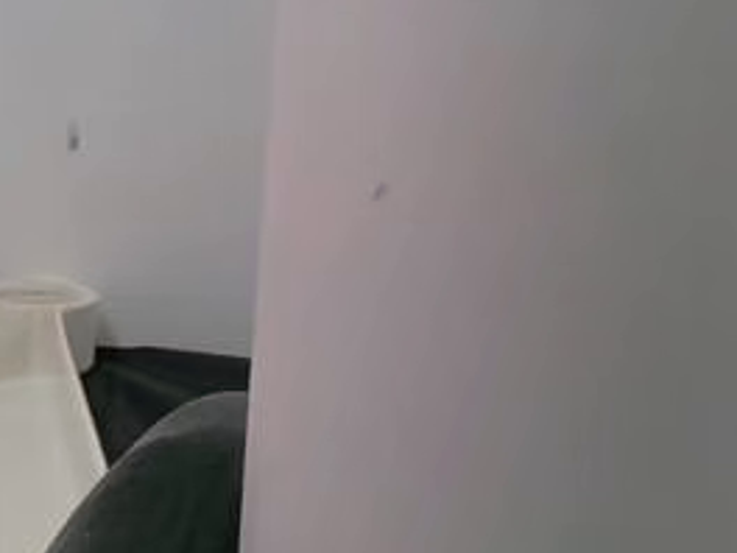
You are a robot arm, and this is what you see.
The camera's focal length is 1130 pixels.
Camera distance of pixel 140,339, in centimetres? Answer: 46.6cm
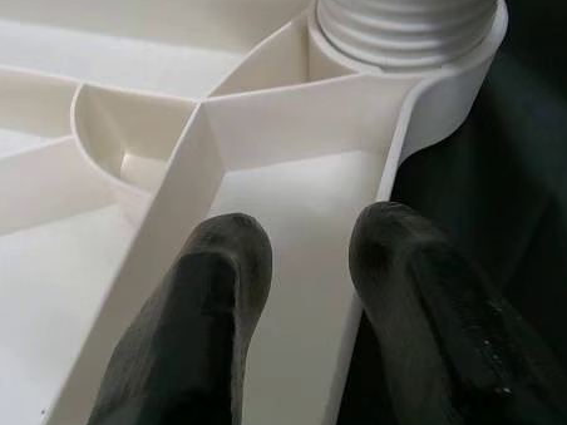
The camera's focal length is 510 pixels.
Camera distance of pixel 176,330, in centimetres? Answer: 6.1cm
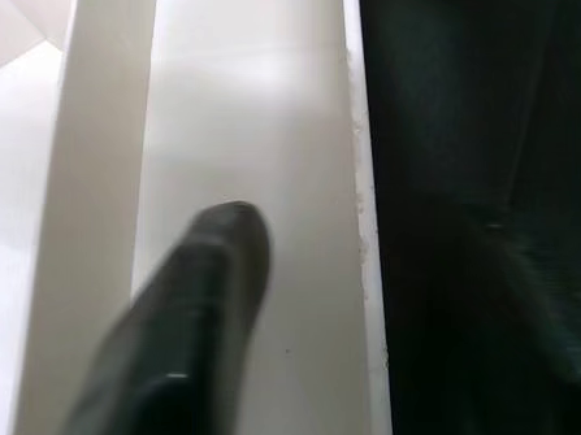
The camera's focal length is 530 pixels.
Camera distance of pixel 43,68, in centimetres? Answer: 18.2cm
